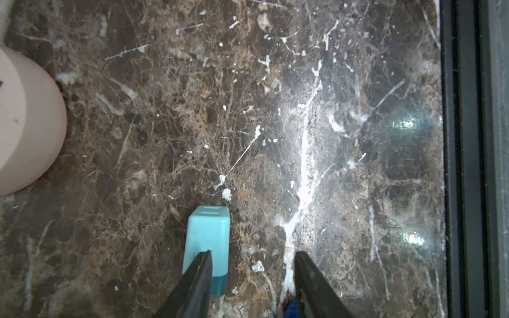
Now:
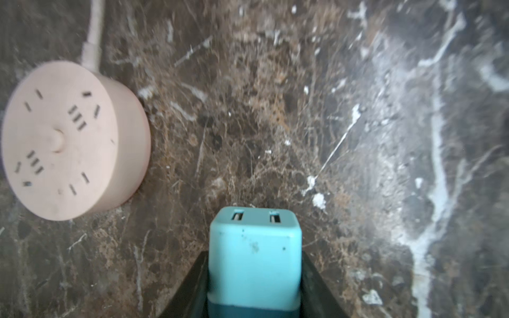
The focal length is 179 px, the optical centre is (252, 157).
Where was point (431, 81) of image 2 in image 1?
[303, 118]
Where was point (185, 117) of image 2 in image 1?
[111, 110]
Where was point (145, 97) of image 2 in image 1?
[65, 82]
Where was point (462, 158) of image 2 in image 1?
[316, 170]
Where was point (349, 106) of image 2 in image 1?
[253, 125]
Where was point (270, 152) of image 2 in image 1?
[191, 152]
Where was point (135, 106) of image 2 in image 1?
[50, 89]
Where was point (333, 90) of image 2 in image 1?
[244, 112]
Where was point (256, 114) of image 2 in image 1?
[182, 120]
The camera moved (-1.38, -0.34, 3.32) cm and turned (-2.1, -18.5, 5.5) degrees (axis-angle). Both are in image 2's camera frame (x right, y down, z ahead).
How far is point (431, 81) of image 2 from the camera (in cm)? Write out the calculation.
In image 1: (303, 118)
Lens distortion: small
Without the rotation = (303, 118) rotated by (2.1, 18.5, -5.5) degrees = (370, 95)
Parallax in x = 370 − 431 = -61 px
Pixels from centre = 370 − 252 = 118 px
Depth = (focal length × move right − pixels from centre × move ahead) ÷ parallax = (179 × (-1.38) − 118 × 3.32) ÷ (-61) = (-247.02 − 391.76) ÷ (-61) = -638.78 ÷ (-61) = 10.5 cm
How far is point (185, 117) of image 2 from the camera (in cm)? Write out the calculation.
In image 1: (111, 110)
Lens distortion: small
Without the rotation = (111, 110) rotated by (2.1, 18.5, -5.5) degrees = (184, 121)
Parallax in y = 121 − 117 = 4 px, too small to triangulate
Depth ≈ 13.4 cm
